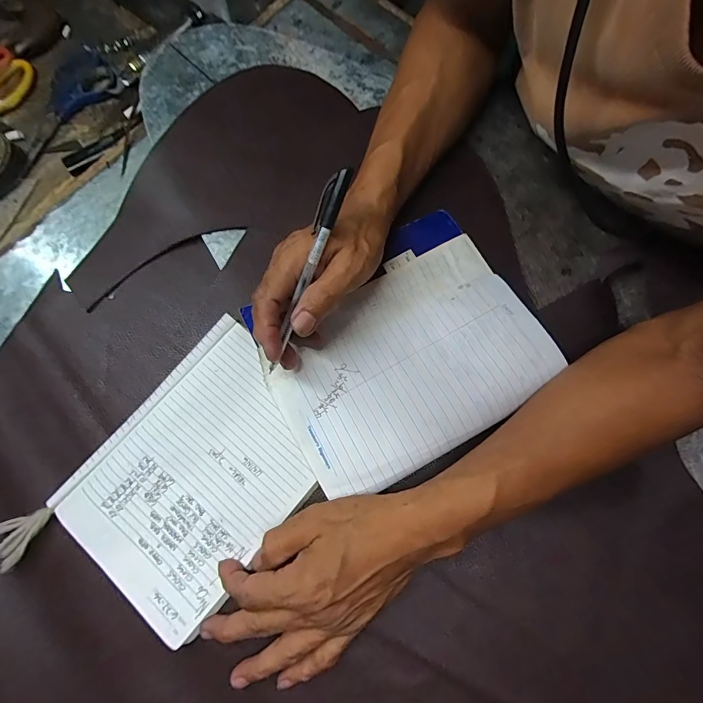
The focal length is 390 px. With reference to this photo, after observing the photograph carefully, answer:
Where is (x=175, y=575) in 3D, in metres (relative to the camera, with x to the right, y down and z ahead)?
(-0.128, 0.163, 0.282)

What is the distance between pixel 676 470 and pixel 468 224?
0.262m

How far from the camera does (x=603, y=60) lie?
0.625 ft

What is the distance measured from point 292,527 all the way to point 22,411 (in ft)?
0.843

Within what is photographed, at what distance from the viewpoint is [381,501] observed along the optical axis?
10.32 inches

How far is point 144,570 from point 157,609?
0.028 m

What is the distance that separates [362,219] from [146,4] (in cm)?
43.2

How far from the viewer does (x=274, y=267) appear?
0.268 m

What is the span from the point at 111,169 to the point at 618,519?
54.9 cm

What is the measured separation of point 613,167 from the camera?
0.258 m

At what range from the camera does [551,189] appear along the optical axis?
37.5 centimetres

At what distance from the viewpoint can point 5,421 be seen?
0.326m

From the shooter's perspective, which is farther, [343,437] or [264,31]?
[264,31]

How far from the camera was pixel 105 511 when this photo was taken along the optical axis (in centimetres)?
29.1

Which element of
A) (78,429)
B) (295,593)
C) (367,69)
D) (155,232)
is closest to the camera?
(295,593)

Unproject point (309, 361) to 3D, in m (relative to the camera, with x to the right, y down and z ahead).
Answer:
(-0.035, 0.008, 0.319)

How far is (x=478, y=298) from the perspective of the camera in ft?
1.058

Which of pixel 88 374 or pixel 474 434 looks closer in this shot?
pixel 474 434

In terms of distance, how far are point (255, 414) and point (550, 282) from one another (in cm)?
28.4

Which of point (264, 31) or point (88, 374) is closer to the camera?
point (88, 374)

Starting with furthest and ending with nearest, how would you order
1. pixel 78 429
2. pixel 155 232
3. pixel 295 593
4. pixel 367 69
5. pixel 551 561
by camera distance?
1. pixel 367 69
2. pixel 155 232
3. pixel 78 429
4. pixel 551 561
5. pixel 295 593

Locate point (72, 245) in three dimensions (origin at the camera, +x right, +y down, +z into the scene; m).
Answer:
(-0.266, -0.101, 0.371)

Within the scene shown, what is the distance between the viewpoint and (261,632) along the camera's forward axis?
255 millimetres
